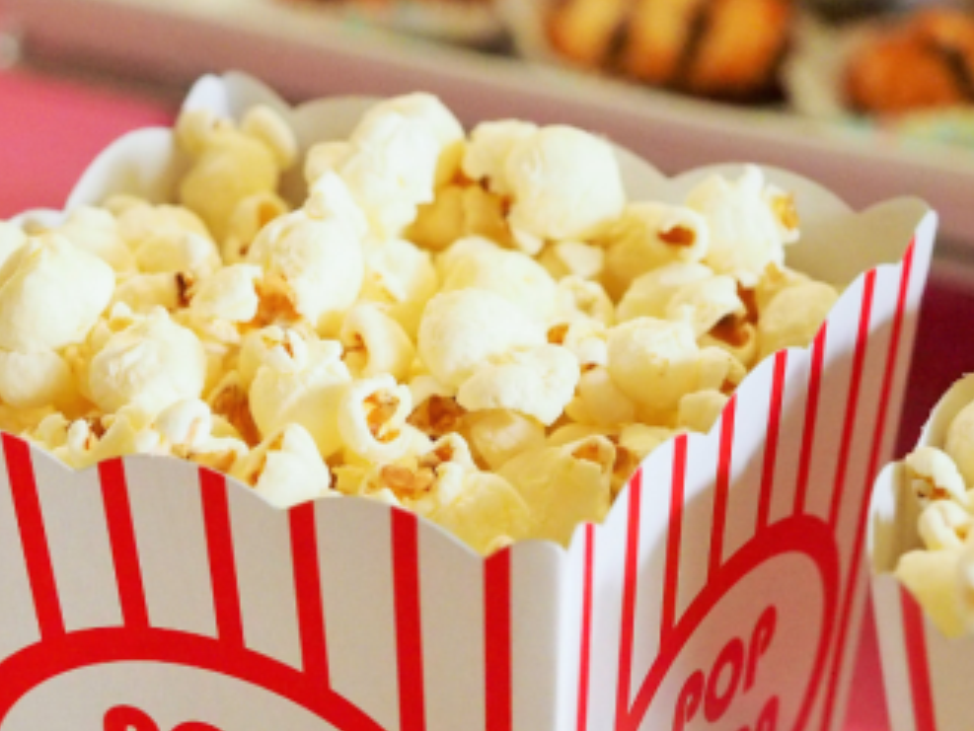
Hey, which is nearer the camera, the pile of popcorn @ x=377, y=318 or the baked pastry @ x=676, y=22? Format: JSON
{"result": "pile of popcorn"}

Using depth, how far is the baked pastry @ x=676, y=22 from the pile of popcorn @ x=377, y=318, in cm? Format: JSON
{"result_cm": 24}

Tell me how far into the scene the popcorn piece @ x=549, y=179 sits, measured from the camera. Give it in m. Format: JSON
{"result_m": 0.35}

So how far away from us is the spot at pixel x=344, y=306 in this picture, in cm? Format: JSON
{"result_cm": 34}

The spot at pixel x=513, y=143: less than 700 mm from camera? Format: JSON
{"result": true}

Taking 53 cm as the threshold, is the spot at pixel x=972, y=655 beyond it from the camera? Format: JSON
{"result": false}

